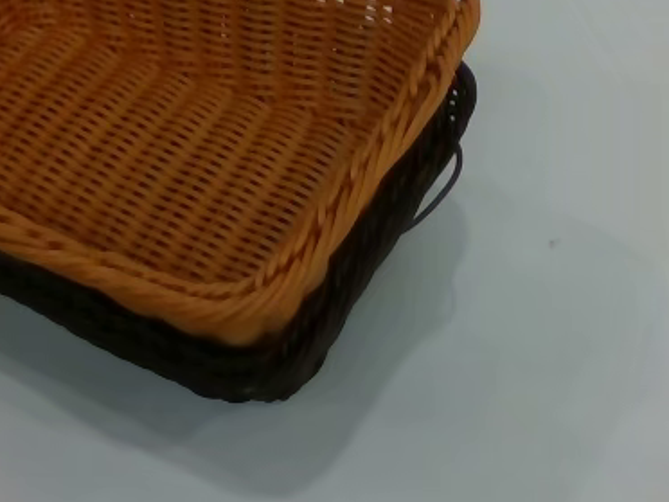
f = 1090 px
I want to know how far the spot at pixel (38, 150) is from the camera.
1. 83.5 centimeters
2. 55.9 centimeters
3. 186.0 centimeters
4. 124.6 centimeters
2
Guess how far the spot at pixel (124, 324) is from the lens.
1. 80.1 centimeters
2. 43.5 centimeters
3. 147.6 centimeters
2
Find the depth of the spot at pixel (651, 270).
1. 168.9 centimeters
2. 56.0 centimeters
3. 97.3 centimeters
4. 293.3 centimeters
2
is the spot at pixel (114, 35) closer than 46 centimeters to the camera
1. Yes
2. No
2
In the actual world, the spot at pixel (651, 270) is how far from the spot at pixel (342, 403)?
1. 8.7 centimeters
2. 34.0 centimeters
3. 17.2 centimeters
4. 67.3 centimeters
3
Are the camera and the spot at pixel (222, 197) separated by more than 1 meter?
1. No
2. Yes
1
